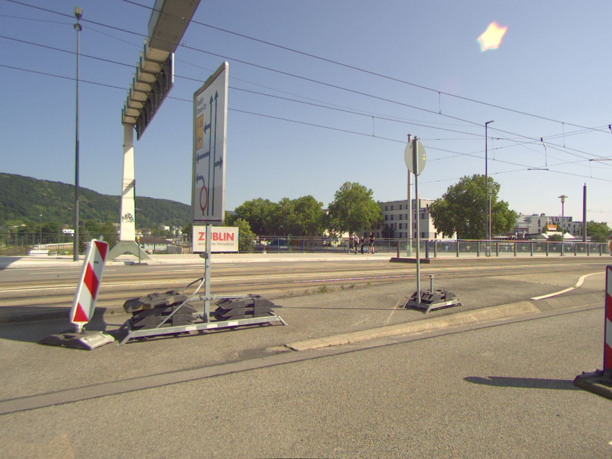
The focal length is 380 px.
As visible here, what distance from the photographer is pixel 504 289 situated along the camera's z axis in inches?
350

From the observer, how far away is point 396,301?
291 inches

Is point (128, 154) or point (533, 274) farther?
point (128, 154)

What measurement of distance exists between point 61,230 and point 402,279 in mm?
21366

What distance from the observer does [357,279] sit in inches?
399

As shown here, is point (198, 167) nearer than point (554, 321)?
Yes

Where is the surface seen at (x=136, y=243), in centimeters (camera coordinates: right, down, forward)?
(-933, 75, 2053)

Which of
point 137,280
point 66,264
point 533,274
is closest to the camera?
point 137,280

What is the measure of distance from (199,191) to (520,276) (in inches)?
410

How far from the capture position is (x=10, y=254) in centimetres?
2035

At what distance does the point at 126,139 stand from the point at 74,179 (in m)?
3.29

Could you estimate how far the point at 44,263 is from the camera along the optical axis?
699 inches

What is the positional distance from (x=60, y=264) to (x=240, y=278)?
12.2 metres

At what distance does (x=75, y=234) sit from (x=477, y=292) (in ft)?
62.5

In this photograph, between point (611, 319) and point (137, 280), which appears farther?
point (137, 280)

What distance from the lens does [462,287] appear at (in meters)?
9.09

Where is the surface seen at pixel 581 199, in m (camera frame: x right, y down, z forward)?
(44.36, -4.61, 61.66)

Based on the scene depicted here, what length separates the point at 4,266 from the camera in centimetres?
1580

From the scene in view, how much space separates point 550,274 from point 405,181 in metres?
19.5

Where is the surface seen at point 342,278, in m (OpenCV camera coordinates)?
(1.00, 1.29, 10.32)

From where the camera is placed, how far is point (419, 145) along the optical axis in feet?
22.8

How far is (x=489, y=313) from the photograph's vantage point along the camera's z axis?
6.85 m

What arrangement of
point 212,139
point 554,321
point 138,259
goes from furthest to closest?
point 138,259 → point 554,321 → point 212,139
